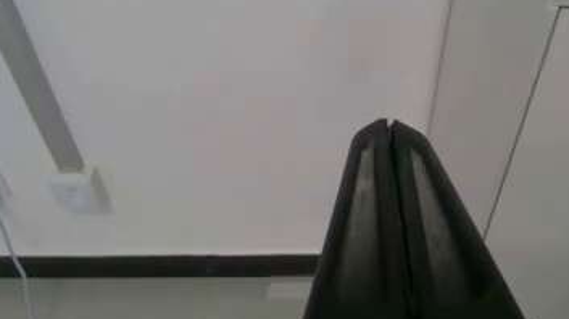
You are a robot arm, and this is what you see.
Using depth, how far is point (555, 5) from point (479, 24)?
approximately 6.2 inches
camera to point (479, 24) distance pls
approximately 19.0 inches
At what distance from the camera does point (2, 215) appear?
approximately 35.8 inches
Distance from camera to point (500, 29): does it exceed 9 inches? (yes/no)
yes
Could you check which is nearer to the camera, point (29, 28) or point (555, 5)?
point (555, 5)
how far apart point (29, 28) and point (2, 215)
approximately 15.2 inches
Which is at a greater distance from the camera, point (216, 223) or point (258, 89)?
point (216, 223)
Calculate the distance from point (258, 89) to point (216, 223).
approximately 11.3 inches
